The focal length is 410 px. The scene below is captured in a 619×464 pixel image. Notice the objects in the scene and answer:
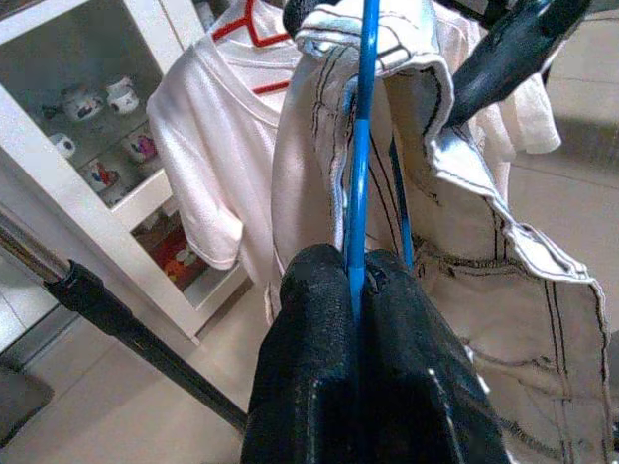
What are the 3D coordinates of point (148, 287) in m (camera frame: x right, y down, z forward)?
(-0.348, 0.119, 0.873)

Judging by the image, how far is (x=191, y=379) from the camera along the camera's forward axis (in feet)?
1.48

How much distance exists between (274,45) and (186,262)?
77.6 centimetres

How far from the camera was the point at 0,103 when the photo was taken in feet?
1.98

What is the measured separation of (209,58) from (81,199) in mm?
458

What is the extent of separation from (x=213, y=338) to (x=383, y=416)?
1.06m

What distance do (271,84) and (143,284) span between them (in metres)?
0.60

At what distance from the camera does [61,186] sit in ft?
2.29

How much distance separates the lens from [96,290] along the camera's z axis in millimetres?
327

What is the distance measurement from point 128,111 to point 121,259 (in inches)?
12.24

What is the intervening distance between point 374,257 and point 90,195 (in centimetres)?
77.7

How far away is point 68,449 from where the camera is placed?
0.94m

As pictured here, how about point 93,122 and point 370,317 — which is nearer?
point 370,317

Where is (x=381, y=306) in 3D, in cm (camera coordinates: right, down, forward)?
(1.2, 1.3, 6.9)

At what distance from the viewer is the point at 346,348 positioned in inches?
2.42

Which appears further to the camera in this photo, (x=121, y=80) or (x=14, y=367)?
(x=14, y=367)

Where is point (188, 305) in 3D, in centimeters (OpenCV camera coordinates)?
(-29.2, 17.9, 97.8)

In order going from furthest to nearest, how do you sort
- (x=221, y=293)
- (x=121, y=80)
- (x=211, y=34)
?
(x=221, y=293) > (x=121, y=80) > (x=211, y=34)

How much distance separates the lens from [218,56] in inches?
16.10

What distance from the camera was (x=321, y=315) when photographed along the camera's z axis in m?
0.07

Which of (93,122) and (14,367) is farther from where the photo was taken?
(14,367)

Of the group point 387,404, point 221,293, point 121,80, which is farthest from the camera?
point 221,293

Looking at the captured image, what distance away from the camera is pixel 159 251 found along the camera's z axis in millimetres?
971
